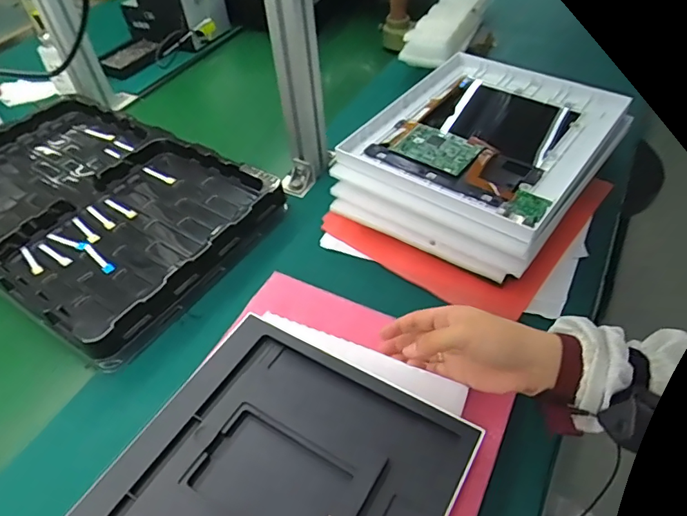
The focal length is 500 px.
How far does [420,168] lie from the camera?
1.921ft

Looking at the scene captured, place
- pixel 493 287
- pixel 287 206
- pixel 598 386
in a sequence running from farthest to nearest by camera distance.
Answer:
1. pixel 287 206
2. pixel 493 287
3. pixel 598 386

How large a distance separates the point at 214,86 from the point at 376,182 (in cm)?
71.7

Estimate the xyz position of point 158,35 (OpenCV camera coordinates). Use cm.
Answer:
(-38.8, -46.8, 105.7)

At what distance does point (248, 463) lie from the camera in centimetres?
40.9

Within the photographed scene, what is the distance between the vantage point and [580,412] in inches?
16.03

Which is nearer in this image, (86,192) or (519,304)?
(519,304)

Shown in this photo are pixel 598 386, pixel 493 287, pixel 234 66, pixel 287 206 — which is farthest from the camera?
pixel 234 66

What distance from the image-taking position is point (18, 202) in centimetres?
69.6

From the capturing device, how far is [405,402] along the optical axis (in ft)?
1.43

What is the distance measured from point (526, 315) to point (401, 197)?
18.7 cm

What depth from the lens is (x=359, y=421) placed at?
0.43 m

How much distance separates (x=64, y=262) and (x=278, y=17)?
38.6cm

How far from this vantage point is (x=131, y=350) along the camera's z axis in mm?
535

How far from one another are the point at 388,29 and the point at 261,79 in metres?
0.29

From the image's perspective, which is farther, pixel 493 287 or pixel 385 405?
pixel 493 287

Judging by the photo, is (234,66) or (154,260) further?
(234,66)

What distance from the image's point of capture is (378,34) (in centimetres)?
108.8

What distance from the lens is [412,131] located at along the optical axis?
0.63m

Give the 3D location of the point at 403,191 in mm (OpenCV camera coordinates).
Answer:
(67, -74, 567)

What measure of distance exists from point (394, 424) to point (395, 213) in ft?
0.80

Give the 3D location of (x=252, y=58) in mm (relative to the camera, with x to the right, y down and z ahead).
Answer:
(-191, -421, 1062)

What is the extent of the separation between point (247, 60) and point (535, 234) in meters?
0.80
